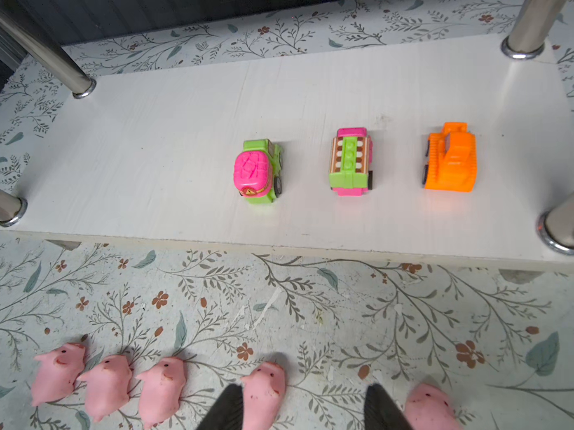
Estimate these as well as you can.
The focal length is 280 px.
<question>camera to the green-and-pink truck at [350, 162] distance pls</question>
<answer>0.177 m</answer>
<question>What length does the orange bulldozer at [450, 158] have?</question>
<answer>0.043 m</answer>
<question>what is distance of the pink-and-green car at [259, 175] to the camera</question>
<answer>0.190 m</answer>
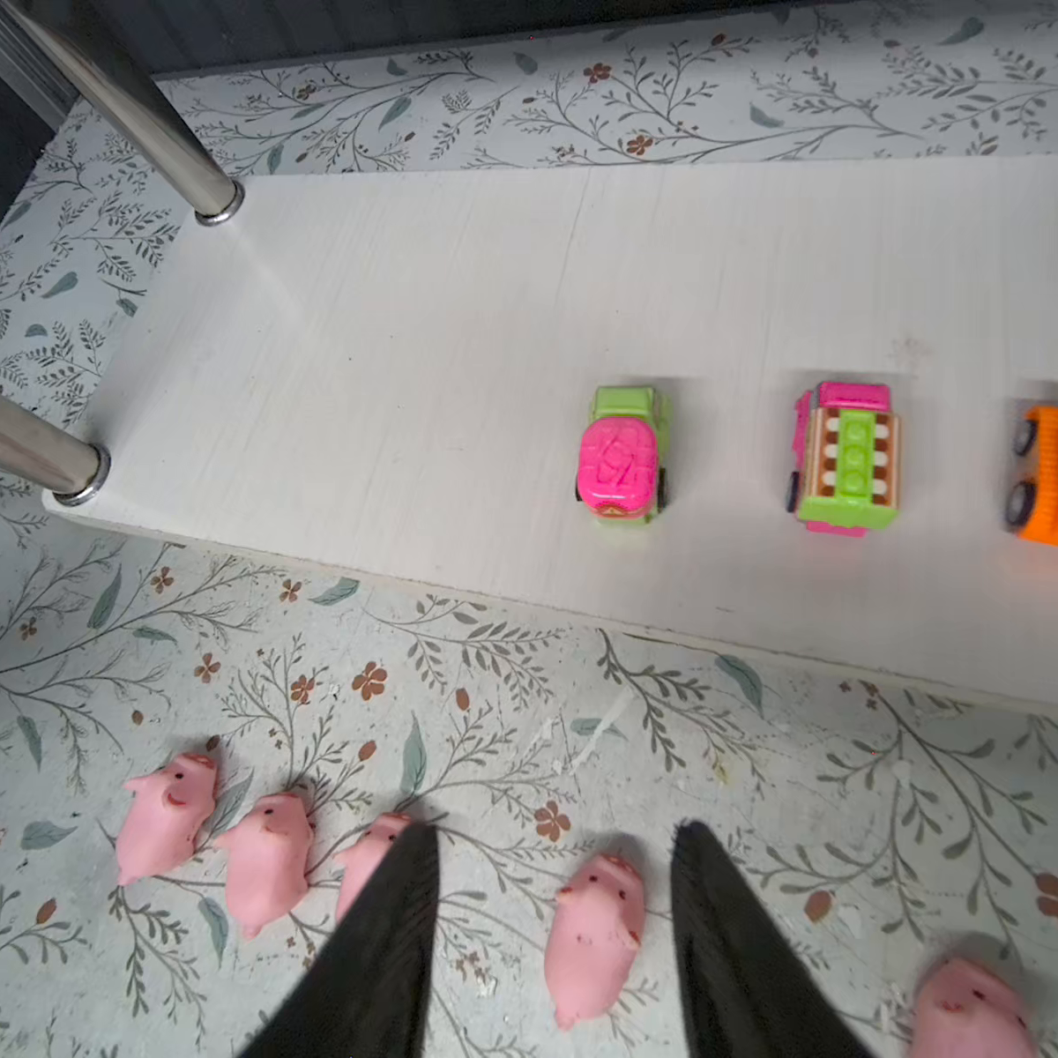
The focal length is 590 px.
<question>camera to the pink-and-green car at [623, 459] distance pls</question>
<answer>0.184 m</answer>
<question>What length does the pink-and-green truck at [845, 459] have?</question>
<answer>0.043 m</answer>
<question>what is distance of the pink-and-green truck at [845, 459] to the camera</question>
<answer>0.168 m</answer>
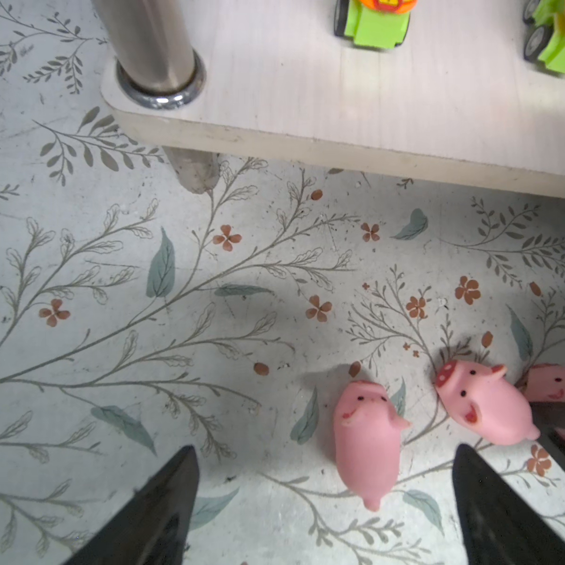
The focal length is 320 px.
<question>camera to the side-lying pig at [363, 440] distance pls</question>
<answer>0.139 m</answer>
